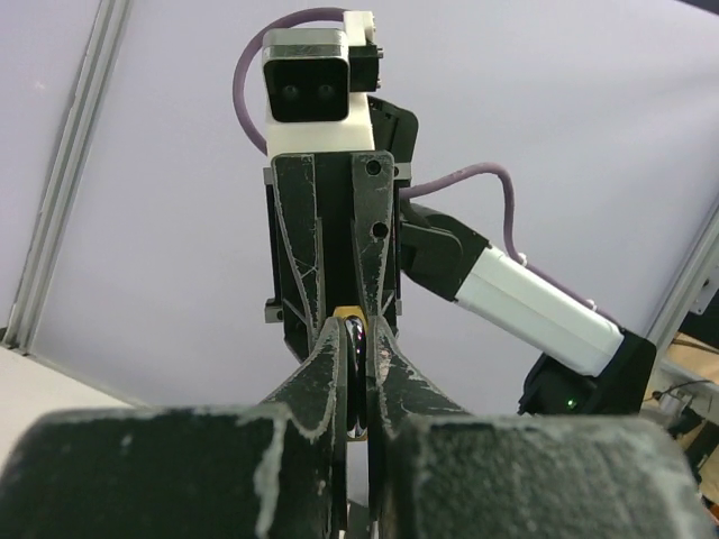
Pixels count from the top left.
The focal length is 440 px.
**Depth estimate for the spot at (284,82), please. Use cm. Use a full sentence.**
The range from the camera to the spot at (284,82) is 20.8 centimetres.

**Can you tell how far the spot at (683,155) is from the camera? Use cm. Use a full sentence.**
The spot at (683,155) appears at a camera distance of 66.6 centimetres.

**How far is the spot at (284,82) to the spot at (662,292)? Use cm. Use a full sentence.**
A string stretched from the spot at (284,82) to the spot at (662,292) would measure 72.4 centimetres.

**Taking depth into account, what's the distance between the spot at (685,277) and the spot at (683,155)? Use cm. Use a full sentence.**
A straight line from the spot at (685,277) to the spot at (683,155) would be 19.0 centimetres long.

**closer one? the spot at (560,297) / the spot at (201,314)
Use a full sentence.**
Between the spot at (560,297) and the spot at (201,314), the one that comes first in depth is the spot at (560,297).

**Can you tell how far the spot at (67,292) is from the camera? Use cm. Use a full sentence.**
Relative to the camera, the spot at (67,292) sits at a depth of 80.3 centimetres.

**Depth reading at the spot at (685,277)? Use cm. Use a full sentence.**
The range from the camera to the spot at (685,277) is 68.4 centimetres.

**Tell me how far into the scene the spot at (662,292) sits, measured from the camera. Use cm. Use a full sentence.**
The scene depth at the spot at (662,292) is 70.0 centimetres.

